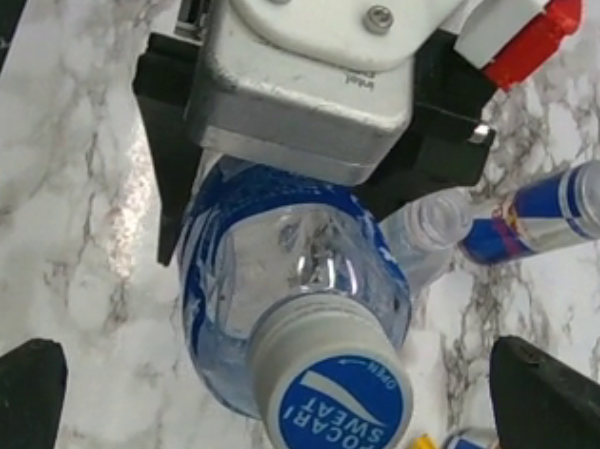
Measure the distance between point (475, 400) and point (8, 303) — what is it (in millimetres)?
351

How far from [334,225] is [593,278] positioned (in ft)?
1.79

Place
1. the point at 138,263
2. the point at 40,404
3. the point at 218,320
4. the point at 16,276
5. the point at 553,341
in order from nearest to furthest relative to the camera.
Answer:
1. the point at 40,404
2. the point at 218,320
3. the point at 16,276
4. the point at 138,263
5. the point at 553,341

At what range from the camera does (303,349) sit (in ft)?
0.46

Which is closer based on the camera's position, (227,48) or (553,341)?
(227,48)

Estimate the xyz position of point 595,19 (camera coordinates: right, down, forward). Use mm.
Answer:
(287, -199, 731)

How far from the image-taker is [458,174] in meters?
0.21

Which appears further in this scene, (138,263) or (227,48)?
(138,263)

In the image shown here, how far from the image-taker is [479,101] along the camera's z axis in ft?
0.50

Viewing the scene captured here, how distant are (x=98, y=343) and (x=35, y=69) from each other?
182 millimetres

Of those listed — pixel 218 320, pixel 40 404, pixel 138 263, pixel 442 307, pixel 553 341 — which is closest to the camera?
pixel 40 404

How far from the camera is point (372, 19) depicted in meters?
0.14

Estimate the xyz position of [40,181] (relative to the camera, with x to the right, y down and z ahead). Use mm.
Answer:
(-163, -27, 474)

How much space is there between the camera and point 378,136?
0.473 feet

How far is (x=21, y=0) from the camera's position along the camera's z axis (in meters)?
0.50

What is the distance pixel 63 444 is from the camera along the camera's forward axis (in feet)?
1.46

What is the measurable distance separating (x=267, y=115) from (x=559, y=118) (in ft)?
1.96

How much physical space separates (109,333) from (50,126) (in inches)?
5.46

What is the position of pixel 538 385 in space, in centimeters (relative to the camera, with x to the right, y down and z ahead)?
(3.8, 2.5, 11.7)

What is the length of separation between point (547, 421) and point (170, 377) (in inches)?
15.56

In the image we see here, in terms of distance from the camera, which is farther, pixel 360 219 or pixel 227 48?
pixel 360 219

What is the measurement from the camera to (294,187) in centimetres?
18.9

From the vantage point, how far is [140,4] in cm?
52.9
